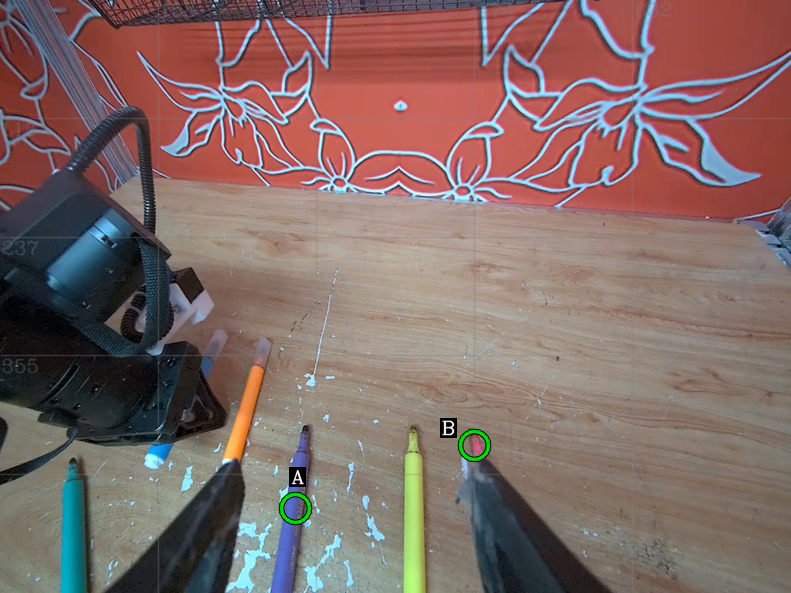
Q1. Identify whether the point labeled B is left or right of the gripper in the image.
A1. right

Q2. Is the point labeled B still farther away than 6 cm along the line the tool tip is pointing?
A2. Yes.

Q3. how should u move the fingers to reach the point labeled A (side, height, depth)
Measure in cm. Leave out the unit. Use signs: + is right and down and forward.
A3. -4.7, 18.9, 10.7

